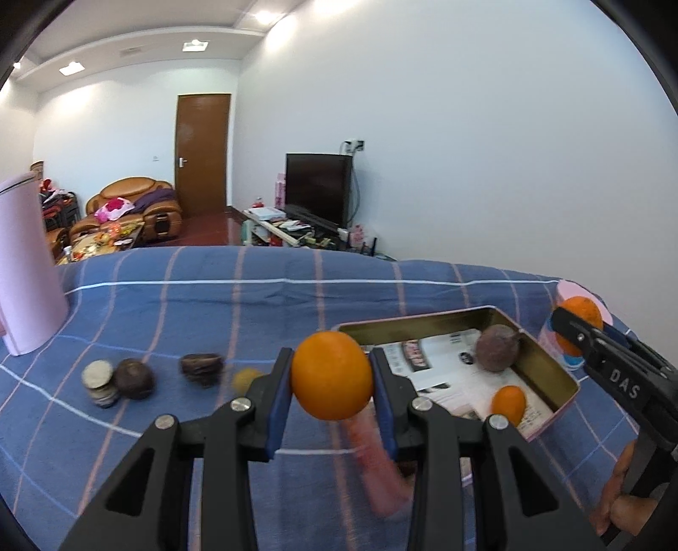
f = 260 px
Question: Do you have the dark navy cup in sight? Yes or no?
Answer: no

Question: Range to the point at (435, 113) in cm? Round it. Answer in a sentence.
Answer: I'd say 97cm.

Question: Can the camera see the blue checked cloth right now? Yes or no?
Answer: yes

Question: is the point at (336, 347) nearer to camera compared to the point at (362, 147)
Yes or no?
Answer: yes

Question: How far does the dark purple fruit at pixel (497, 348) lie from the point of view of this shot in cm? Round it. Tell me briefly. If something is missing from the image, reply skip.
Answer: Estimated at 21cm.

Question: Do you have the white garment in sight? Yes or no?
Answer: no

